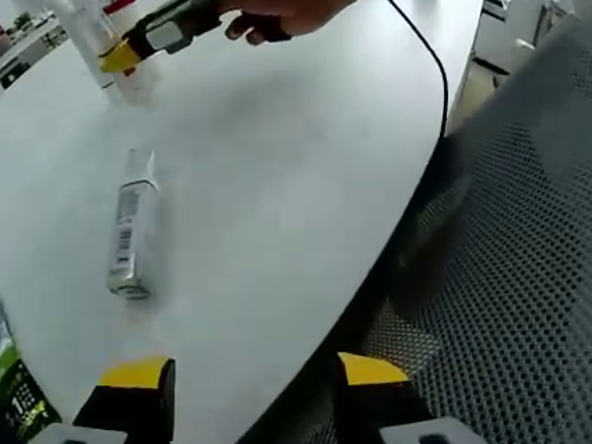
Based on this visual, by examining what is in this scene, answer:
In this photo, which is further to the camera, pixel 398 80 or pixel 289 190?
pixel 398 80

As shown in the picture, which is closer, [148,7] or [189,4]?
[189,4]

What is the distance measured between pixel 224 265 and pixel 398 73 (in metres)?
0.283

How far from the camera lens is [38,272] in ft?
0.594

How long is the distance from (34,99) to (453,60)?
2.499 ft

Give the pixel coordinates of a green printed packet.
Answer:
(6, 377)

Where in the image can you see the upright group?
[85,18]

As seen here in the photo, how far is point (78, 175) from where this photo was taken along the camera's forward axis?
24.1 centimetres

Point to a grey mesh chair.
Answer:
(543, 277)

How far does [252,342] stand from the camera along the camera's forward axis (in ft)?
0.510

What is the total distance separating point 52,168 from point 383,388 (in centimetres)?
37.5

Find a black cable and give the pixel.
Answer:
(423, 39)

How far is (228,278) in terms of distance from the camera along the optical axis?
0.177 meters

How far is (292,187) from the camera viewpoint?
0.698 ft

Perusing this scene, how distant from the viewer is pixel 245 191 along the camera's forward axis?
21.3 centimetres

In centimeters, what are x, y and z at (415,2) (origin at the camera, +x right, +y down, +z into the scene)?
(28.6, -47.4, 47.7)

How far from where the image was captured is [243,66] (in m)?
0.320

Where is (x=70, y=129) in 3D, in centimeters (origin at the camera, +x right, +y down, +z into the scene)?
(-29.4, -12.8, 29.4)

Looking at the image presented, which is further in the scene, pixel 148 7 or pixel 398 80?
pixel 148 7

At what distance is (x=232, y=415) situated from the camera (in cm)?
13.3

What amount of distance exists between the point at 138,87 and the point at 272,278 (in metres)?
0.293
